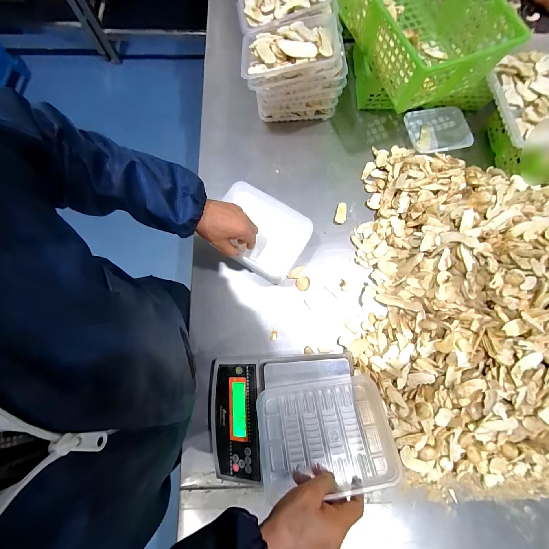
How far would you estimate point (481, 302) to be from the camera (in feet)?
1.42

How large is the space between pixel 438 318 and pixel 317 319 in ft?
0.71

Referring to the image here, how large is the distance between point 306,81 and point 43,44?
2.00m

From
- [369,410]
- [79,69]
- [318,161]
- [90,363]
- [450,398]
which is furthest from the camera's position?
[79,69]

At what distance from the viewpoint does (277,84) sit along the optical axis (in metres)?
0.50

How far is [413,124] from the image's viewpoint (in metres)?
0.61

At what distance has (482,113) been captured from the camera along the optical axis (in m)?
0.61

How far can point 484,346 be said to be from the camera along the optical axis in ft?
1.40

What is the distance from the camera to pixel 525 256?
0.40 metres

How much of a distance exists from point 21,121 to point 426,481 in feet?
2.44

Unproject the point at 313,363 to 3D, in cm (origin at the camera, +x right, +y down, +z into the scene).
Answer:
(6.3, 14.4, 41.6)

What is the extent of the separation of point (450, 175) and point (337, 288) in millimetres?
320

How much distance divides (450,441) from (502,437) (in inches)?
3.28

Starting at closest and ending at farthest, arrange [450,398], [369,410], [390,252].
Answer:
[369,410], [450,398], [390,252]

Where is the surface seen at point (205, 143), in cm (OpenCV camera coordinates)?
(-16.5, -31.1, 61.2)

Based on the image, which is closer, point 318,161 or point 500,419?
point 500,419

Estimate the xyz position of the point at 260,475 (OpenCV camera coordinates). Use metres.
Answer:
(-0.022, 0.311, 0.400)

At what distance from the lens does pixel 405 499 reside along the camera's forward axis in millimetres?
449

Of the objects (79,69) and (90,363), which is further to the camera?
(79,69)

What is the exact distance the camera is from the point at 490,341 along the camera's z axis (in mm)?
422

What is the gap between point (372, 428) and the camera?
380 mm

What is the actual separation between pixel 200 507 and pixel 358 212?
2.085 feet
